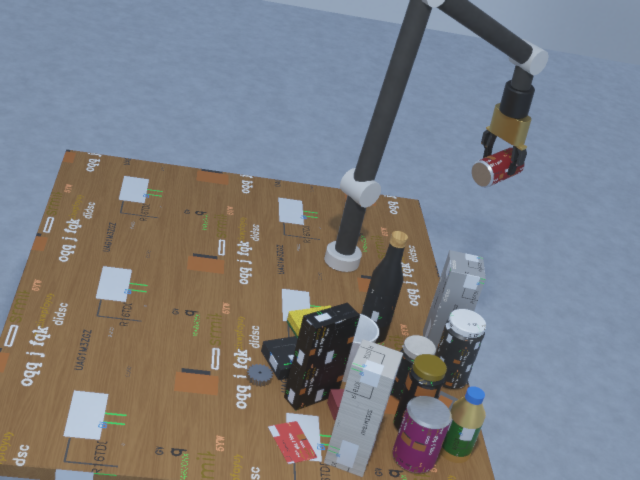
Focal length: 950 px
how far away is the box near column 362, row 407 from the camera in this shot
4.8 ft
Of the two, the spot at column 331, row 170 and the can near column 493, row 168, which is closest to the camera?
the can near column 493, row 168
Work out how far the spot at column 471, row 422 is from the camera's viewpoint.
5.1 ft
Of the spot at column 102, row 12 and the spot at column 351, row 143, which has the smaller depth?
the spot at column 351, row 143
